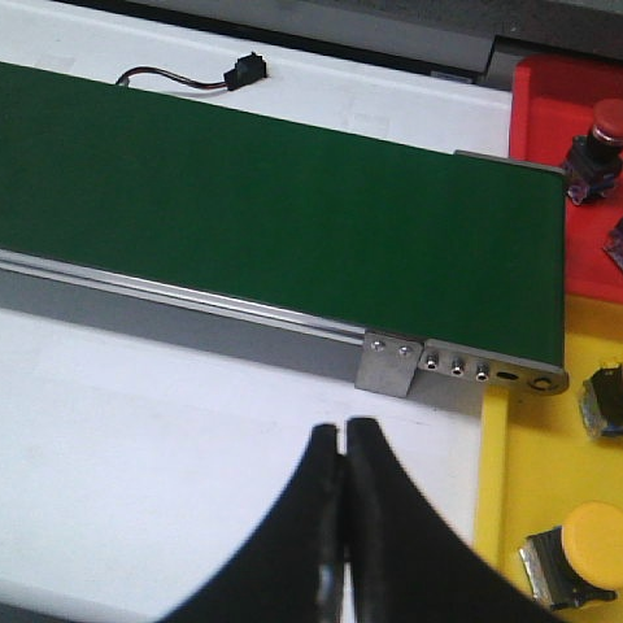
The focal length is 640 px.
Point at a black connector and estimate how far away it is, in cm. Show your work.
Pixel: (249, 68)
Opposite edges: (225, 80), (265, 62)
Size in the image = √((265 − 225)² + (80 − 62)²) = 44 px
True size ≈ 3.9 cm
Depth = focal length × true size ÷ size in the image = 640 × 3.9 ÷ 44 = 56.7 cm
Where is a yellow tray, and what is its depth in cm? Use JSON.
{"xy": [541, 466], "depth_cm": 38.6}
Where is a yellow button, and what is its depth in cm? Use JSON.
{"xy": [605, 548], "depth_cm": 28.8}
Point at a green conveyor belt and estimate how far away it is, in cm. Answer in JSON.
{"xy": [377, 234], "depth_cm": 39.0}
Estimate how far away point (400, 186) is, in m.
0.413
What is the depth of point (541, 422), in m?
0.402
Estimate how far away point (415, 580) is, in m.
0.067
